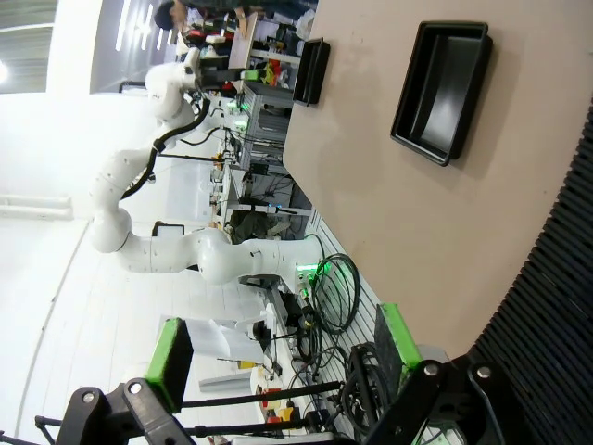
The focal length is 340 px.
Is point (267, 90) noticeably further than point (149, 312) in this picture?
No

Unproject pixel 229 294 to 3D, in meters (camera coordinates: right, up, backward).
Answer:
(-0.730, -0.680, -3.521)

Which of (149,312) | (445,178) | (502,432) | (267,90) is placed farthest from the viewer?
(149,312)

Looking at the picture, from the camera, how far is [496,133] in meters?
0.327

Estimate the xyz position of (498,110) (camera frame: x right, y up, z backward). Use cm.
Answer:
(23.1, 13.8, -32.2)

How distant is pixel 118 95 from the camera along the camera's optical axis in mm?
3344

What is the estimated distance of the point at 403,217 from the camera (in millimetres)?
493

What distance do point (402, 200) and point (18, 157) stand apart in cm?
465.3

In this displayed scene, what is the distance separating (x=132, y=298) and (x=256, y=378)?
215.2cm

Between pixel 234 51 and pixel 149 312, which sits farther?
pixel 149 312

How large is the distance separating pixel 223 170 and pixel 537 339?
2759 mm

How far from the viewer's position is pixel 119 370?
90.83 inches

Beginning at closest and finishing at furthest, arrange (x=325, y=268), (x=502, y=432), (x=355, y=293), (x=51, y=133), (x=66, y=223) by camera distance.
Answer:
1. (x=502, y=432)
2. (x=355, y=293)
3. (x=325, y=268)
4. (x=51, y=133)
5. (x=66, y=223)

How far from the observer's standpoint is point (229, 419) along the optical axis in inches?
80.60

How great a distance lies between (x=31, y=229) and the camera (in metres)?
3.310

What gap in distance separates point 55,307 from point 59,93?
96.87 inches

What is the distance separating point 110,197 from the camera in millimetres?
831

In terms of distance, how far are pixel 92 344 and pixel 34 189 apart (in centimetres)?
244.4

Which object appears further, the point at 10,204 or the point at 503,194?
the point at 10,204

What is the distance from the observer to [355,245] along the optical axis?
62.6cm

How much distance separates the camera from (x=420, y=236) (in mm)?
454

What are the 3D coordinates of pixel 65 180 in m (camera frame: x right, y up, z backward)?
(-2.936, 0.640, -3.520)

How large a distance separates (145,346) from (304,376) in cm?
208.9
